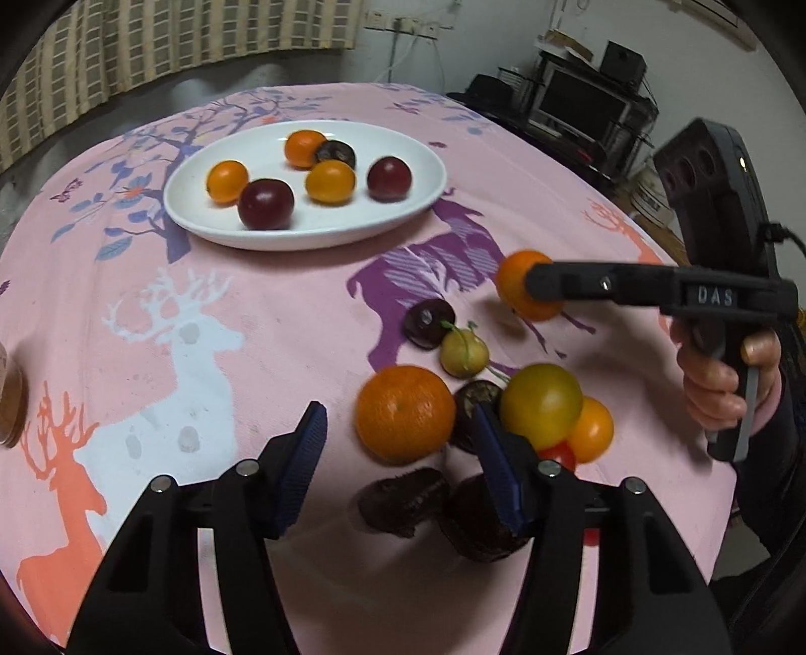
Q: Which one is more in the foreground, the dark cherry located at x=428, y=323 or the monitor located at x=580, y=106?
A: dark cherry
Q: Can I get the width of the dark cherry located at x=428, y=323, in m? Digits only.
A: 0.025
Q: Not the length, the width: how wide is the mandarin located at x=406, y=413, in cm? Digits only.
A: 4.4
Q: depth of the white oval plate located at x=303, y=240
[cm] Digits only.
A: 17.1
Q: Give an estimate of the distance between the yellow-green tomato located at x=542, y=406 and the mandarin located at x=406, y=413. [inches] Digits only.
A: 2.1
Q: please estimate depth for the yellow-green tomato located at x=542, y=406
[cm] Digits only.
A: 11.0
